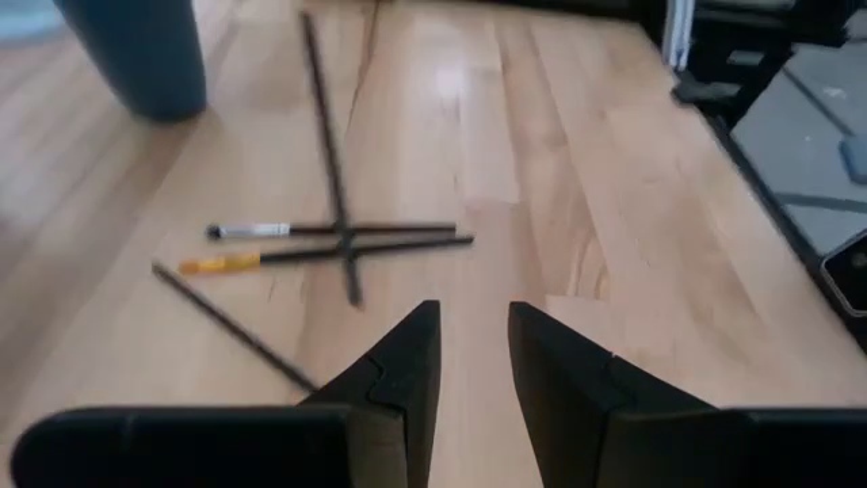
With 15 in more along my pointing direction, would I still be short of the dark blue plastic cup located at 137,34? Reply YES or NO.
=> NO
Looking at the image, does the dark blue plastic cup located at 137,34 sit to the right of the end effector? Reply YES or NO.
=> NO
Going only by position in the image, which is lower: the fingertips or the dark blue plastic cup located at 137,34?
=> the fingertips
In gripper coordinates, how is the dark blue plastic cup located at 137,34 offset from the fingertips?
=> left by 7.8 in, up by 3.5 in and forward by 8.0 in
